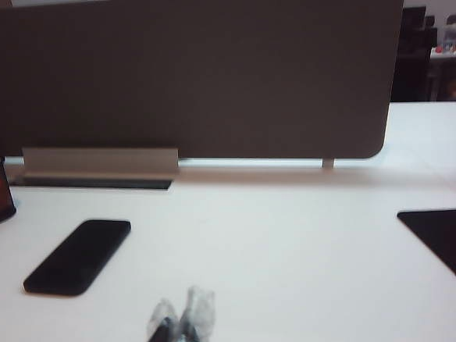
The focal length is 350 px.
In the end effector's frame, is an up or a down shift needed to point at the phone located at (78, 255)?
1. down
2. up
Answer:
1
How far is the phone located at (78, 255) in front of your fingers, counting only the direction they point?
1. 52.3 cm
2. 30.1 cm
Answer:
2
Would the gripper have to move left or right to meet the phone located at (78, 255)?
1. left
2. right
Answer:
1
